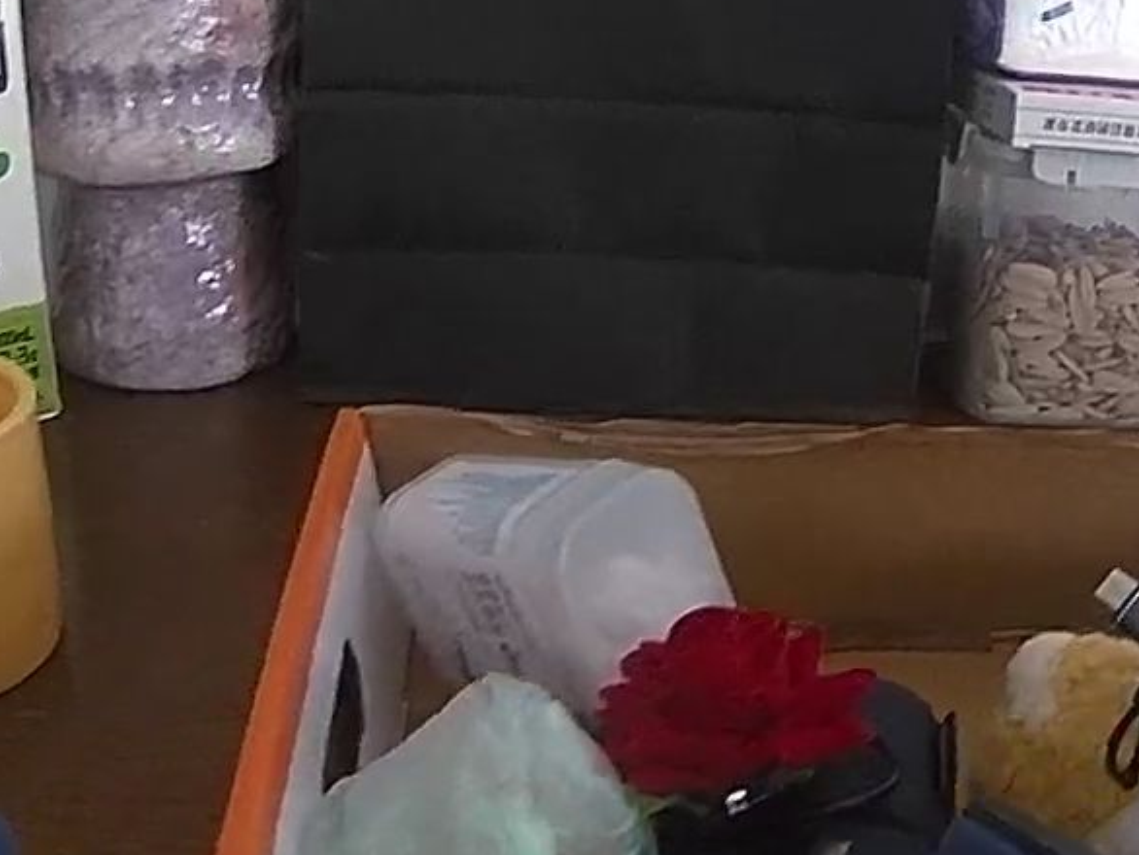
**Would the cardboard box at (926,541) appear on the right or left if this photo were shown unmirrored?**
right

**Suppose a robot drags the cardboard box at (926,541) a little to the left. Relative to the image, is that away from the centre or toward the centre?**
toward the centre

